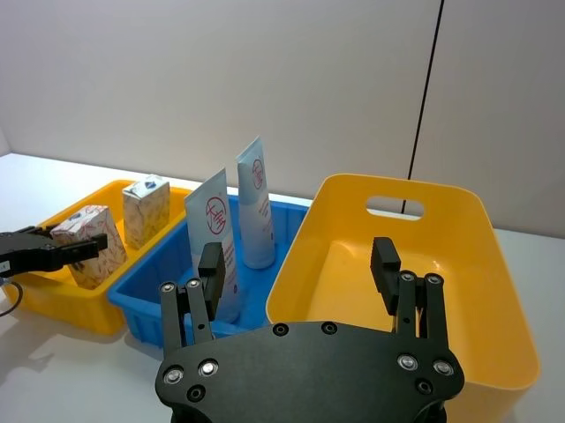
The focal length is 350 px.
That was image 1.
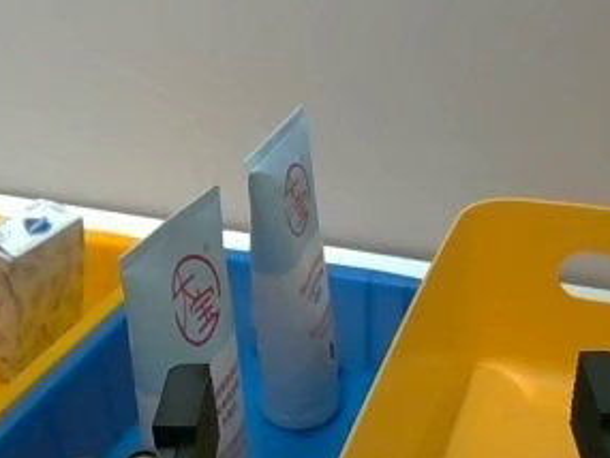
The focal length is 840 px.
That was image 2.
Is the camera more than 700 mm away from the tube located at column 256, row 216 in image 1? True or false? False.
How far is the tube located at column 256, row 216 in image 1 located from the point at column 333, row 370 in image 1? Looks like 313 mm.
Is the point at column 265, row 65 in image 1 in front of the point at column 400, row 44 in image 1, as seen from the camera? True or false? False.
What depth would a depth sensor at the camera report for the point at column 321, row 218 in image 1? Roughly 439 mm from the viewpoint.
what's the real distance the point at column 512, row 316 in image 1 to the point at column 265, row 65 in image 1 Just about 442 mm.
